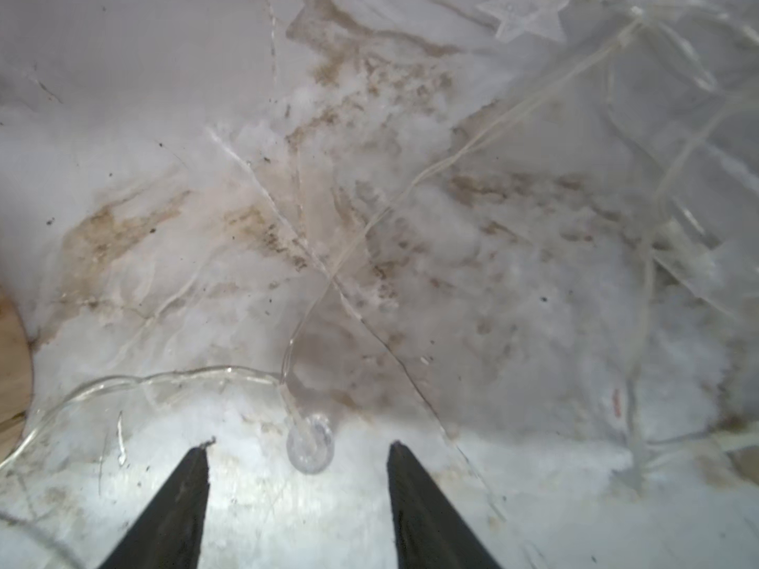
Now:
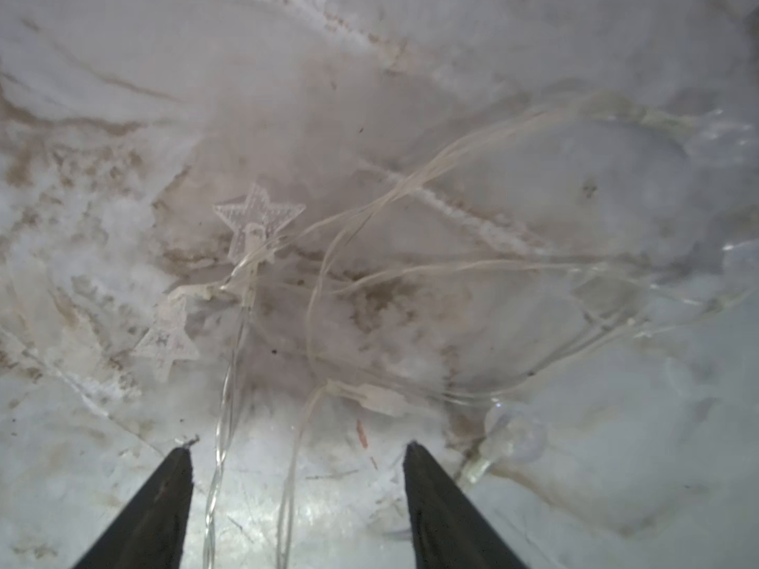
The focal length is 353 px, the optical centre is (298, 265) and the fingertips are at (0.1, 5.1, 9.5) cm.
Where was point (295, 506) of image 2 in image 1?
[527, 455]
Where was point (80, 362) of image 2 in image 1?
[345, 262]
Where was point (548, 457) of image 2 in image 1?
out of view
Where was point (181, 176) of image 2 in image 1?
[487, 107]
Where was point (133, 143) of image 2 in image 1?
[447, 67]
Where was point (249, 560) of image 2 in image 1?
[467, 492]
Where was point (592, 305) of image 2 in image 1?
out of view
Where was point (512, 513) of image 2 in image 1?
out of view
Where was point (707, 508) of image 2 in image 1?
out of view
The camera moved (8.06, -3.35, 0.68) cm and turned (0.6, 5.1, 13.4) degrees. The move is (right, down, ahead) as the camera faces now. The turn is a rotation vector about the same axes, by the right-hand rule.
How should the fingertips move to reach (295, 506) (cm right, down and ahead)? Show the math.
In image 1: (527, 455)
Lens distortion: small
Without the rotation = (527, 455) rotated by (-0.6, -5.1, -13.4) degrees = (521, 397)
Disparity in x = 521 - 295 = 226 px
Pixels from centre = 521 - 298 = 223 px
Depth = (focal length × move right - pixels from centre × move ahead) / disparity = (353 × 8.06 - 223 × 0.68) / 226 = (2845.18 - 151.64) / 226 = 2693.54 / 226 = 11.9 cm
Right of the camera ≈ -0.1 cm
Down from the camera ≈ 7.6 cm
Offset = (right, down, depth) - fingertips = (-0.1, 7.6, 11.9) - (0.1, 5.1, 9.5) = (-0.2, 2.5, 2.4) cm
Would the fingertips close on that exact spot? no
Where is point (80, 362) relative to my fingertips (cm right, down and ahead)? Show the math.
In image 1: (345, 262)
Lens distortion: small
Without the rotation = (345, 262) rotated by (-0.6, -5.1, -13.4) degrees = (312, 259)
Disparity in x = 312 - 80 = 232 px
Pixels from centre = 312 - 298 = 14 px
Depth = (focal length × move right - pixels from centre × move ahead) / disparity = (353 × 8.06 - 14 × 0.68) / 232 = (2845.18 - 9.52) / 232 = 2835.66 / 232 = 12.2 cm
Right of the camera ≈ -7.5 cm
Down from the camera ≈ 3.1 cm
Offset = (right, down, depth) - fingertips = (-7.5, 3.1, 12.2) - (0.1, 5.1, 9.5) = (-7.6, -2.0, 2.7) cm
Would the fingertips close on that exact spot? no
